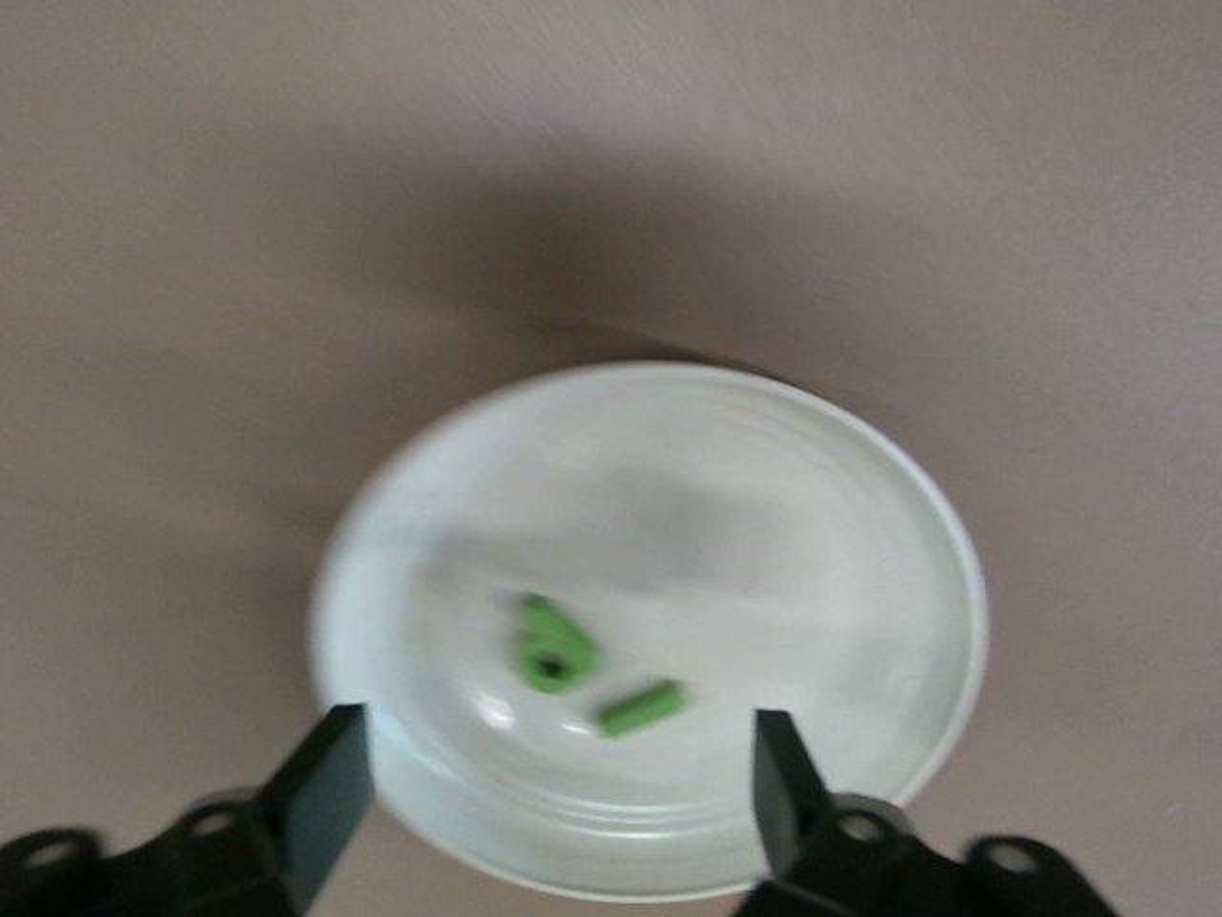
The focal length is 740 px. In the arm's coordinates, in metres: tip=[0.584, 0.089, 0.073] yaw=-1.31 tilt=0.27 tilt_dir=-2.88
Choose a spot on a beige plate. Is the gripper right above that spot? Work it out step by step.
Beige plate: at (917, 518)
Going straight down, the gripper lands at: (578, 564)
Gap right in the image ≈ 0.098 m
Gap up in the image ≈ 0.021 m
Image right, in the arm's axes = (cos(yaw), sin(yaw)) = (cos(-1.31), sin(-1.31)) = (0.258, -0.966)
Image up, in the arm's axes = (-sin(yaw), cos(yaw)) = (0.966, 0.258)
Move = gap right * image right + gap up * image up = 0.098 * (0.258, -0.966) + 0.021 * (0.966, 0.258) = (0.046, -0.089) m
Target = tip + move = (0.584, 0.089) + (0.046, -0.089) = (0.630, 0.000) m
Distance to move = sqrt(0.046^2 + (-0.089)^2) = 0.100 m
Lined up (within 0.02 m)? 0.100 >= 0.02, so no
